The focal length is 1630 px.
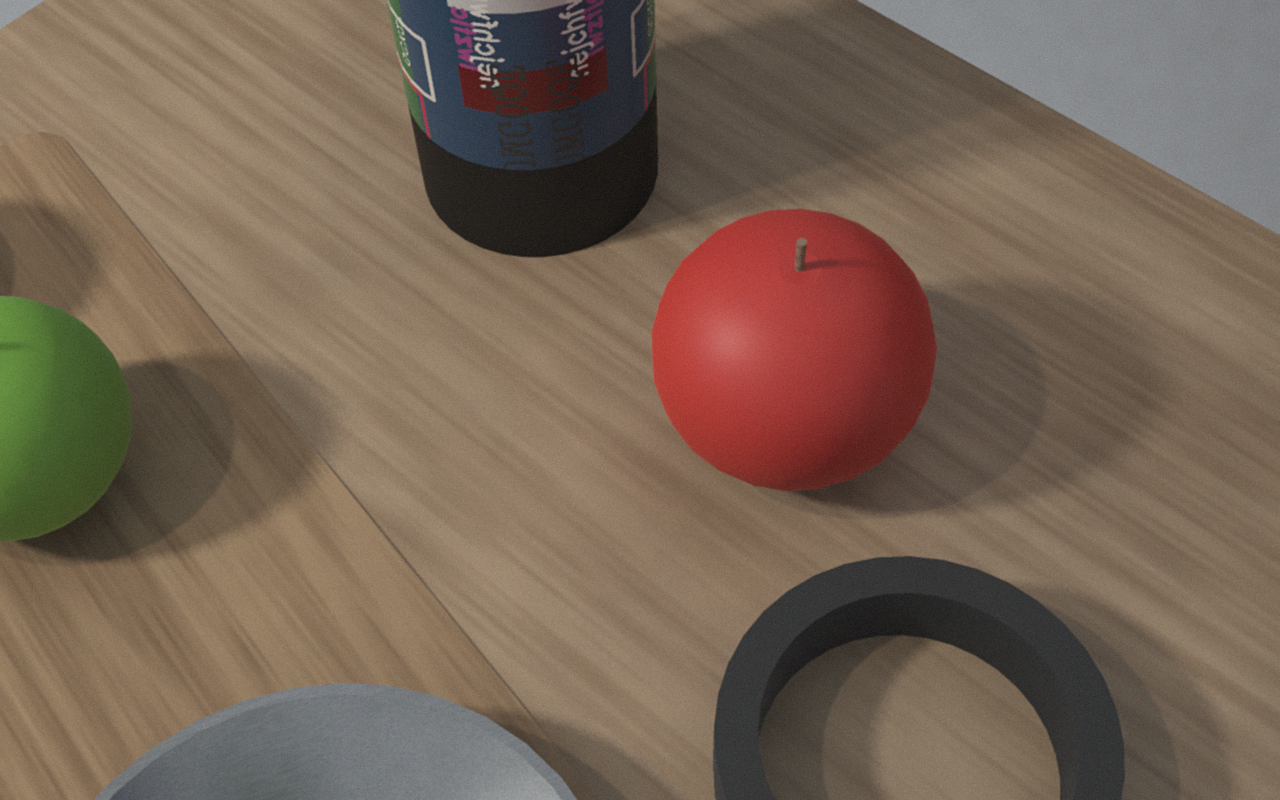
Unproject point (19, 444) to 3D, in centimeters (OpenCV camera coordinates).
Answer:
(-15.6, 1.1, 41.1)

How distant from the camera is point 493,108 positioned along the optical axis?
453 millimetres

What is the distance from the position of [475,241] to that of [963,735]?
0.211 metres

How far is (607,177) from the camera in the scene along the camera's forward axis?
0.487 m

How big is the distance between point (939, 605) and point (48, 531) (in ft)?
0.777

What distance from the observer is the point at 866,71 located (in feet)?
1.796

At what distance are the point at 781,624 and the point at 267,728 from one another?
12.9 centimetres

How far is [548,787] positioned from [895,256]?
0.531 ft

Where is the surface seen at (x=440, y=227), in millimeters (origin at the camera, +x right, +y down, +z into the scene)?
(-63, -54, 514)

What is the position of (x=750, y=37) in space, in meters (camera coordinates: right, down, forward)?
(0.038, -0.124, 0.558)

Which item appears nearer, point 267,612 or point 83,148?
point 267,612

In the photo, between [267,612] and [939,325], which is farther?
[939,325]

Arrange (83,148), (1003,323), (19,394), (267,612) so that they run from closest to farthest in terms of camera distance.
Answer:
(19,394)
(267,612)
(1003,323)
(83,148)

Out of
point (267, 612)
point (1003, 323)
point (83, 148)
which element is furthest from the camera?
point (83, 148)

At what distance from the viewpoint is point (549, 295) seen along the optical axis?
0.497 meters

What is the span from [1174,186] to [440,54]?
0.236 m

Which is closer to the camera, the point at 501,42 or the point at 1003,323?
the point at 501,42

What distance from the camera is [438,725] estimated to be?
39.5cm

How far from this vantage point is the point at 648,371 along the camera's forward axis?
48.0cm

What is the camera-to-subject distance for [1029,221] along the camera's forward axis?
0.509 m

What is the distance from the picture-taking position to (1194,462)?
0.458 metres

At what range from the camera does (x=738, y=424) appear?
412mm

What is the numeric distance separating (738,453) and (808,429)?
0.021m
